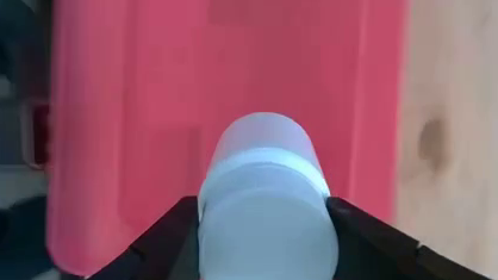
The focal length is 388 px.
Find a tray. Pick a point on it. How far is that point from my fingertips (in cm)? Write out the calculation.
Where the fingertips would meet: at (267, 212), depth ~ 10.9 cm
Tray: at (203, 63), depth ~ 27.0 cm
Forward = object depth - fingertip depth = 27.0 - 10.9 = 16.1 cm
Right of the fingertips ~ -2.9 cm
Down from the fingertips ~ -7.6 cm
Distance = sqrt(forward**2 + right**2 + down**2) = sqrt(16.1**2 + (-2.9)**2 + (-7.6)**2) = 18.0 cm
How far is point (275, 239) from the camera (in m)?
0.089
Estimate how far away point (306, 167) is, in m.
0.101
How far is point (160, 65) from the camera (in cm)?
27.4
